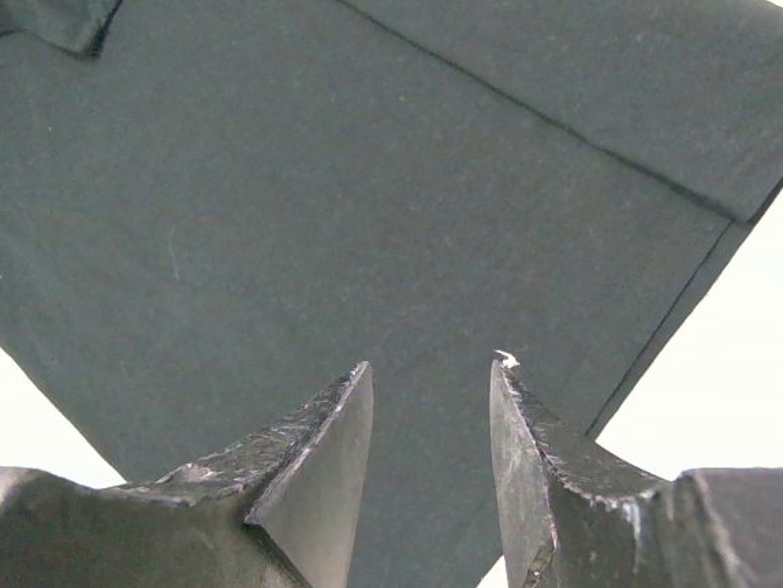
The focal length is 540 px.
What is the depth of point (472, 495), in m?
0.29
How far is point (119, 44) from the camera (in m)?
0.36
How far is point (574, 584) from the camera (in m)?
0.06
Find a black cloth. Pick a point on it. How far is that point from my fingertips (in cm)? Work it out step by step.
Where the fingertips would meet: at (429, 377), depth ≈ 14.9 cm
Black cloth: at (256, 200), depth ≈ 33.0 cm
Forward = object depth - fingertip depth = 33.0 - 14.9 = 18.1 cm
Right of the fingertips ≈ -11.3 cm
Down from the fingertips ≈ -8.6 cm
Straight-line distance = sqrt(forward^2 + right^2 + down^2) = sqrt(18.1^2 + (-11.3)^2 + (-8.6)^2) = 23.0 cm
